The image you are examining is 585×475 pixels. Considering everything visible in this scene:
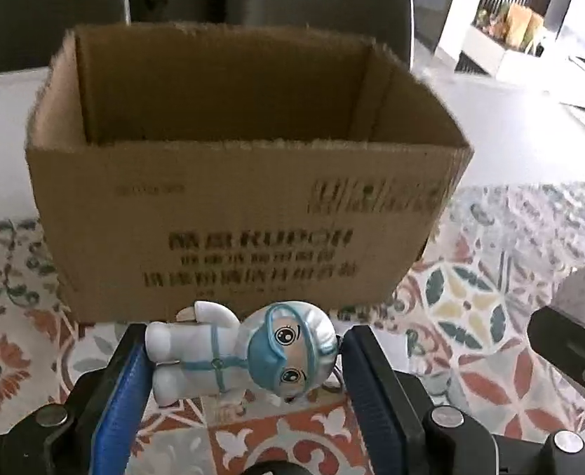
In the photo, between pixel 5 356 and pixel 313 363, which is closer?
pixel 313 363

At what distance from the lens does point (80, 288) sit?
23.4cm

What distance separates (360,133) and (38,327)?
295 millimetres

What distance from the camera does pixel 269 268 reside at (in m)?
0.257

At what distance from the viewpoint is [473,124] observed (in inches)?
23.09

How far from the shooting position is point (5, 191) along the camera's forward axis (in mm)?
333

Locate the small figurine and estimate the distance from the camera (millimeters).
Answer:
(235, 355), 107 millimeters

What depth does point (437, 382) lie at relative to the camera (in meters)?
0.295

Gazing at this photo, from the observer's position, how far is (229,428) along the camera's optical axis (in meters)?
0.246

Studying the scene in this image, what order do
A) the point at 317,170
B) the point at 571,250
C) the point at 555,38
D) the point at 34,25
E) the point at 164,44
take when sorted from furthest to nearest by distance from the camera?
the point at 555,38 > the point at 34,25 > the point at 571,250 > the point at 164,44 > the point at 317,170

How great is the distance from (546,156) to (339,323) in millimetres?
484

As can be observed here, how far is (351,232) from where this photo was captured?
0.810 ft

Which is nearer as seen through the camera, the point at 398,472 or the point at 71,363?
the point at 398,472

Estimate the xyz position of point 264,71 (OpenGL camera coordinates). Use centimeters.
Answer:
(-2.0, 12.6, -31.0)

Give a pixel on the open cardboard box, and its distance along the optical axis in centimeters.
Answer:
(245, 169), 19.4 centimeters

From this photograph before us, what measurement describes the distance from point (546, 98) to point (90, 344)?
92.0 centimetres

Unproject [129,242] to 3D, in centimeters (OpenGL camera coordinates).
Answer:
(-8.5, -0.3, -21.3)

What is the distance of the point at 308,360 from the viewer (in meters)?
0.105

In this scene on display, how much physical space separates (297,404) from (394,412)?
19.9 centimetres
